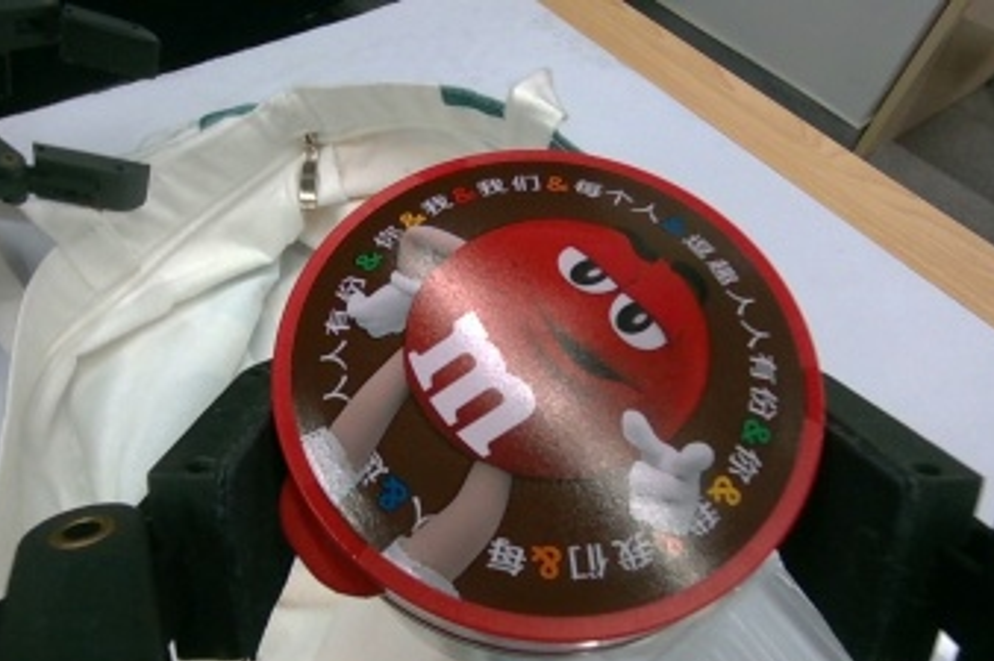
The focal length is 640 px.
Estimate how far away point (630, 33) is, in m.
0.537
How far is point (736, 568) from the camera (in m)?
0.068
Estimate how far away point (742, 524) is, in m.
0.071
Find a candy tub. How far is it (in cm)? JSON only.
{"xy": [548, 389], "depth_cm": 7.9}
